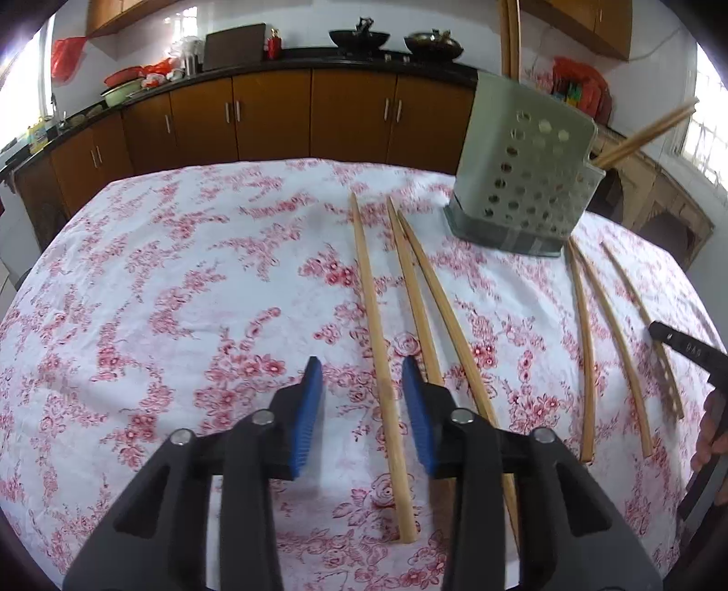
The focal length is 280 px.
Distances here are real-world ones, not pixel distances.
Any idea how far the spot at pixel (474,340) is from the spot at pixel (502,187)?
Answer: 4.9 in
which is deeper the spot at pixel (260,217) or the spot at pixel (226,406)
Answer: the spot at pixel (260,217)
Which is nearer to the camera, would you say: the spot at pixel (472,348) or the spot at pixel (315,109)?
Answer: the spot at pixel (472,348)
